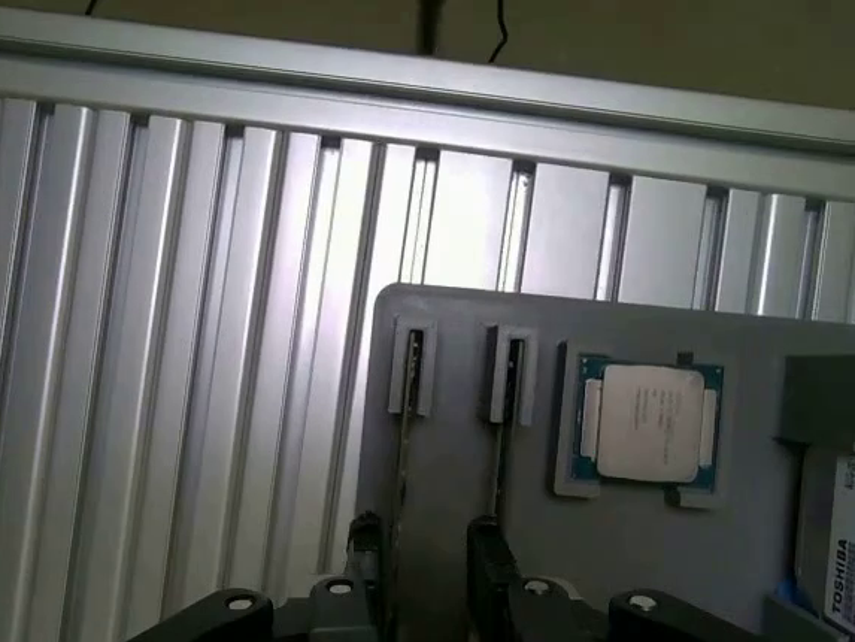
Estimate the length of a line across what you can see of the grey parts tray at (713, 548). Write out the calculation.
Actual size ~ 16.9 cm
Edge pixels: (358, 486), (791, 526)
Apparent size = sqrt((791 - 358)**2 + (526 - 486)**2) = 435 px
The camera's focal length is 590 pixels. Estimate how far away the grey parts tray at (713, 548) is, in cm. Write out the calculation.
Distance = focal length * actual size / apparent size = 590 * 16.9 / 435 = 22.9 cm
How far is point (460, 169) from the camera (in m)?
0.24
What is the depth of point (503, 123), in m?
0.24
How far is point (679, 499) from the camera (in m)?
0.22
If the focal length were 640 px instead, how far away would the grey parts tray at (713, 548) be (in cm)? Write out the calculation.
Distance = focal length * actual size / apparent size = 640 * 16.9 / 435 = 24.9 cm
